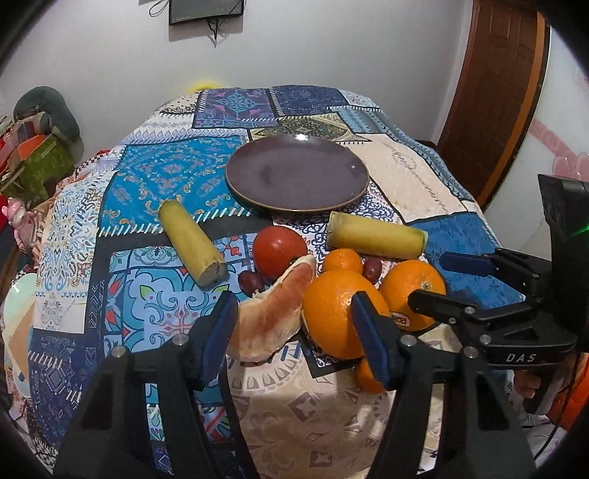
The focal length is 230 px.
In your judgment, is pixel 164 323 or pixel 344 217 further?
pixel 344 217

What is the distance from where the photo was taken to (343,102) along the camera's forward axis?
56.1 centimetres

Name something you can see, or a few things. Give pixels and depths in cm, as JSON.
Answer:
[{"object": "patchwork cloth", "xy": [166, 177], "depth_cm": 28.2}, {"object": "pomelo wedge", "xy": [272, 317], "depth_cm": 15.0}]

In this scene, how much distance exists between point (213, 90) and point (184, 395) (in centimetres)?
70.7

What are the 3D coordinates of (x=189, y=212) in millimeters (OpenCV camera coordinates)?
(-128, -31, 252)

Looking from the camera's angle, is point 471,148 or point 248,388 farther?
point 471,148

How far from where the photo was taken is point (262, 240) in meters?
0.186

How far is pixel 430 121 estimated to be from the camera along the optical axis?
1.727 m

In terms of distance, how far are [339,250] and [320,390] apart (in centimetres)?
11.9

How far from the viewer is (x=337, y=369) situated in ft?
0.487

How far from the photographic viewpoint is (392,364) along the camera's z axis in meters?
0.063

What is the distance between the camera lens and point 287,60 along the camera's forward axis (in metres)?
1.067

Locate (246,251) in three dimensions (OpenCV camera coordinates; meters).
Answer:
(-0.049, 0.014, 0.222)

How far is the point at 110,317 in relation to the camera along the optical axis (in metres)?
0.154

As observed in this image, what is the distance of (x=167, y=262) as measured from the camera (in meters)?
0.203

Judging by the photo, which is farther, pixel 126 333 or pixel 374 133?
pixel 374 133

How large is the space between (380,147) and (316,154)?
0.160 meters

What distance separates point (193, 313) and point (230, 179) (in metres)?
0.171
